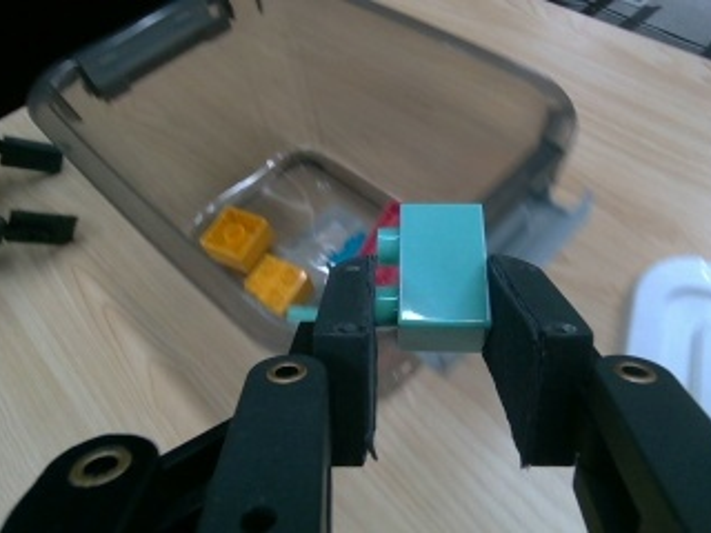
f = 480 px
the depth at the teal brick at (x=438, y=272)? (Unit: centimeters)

9.7 cm

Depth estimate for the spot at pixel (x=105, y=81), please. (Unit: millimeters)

277 mm

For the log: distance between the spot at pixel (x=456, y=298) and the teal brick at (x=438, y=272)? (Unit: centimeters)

0.7 cm

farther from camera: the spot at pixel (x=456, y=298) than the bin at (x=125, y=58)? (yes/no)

no

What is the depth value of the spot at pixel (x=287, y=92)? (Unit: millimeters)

345 mm

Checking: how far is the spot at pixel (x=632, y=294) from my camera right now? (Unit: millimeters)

277 mm

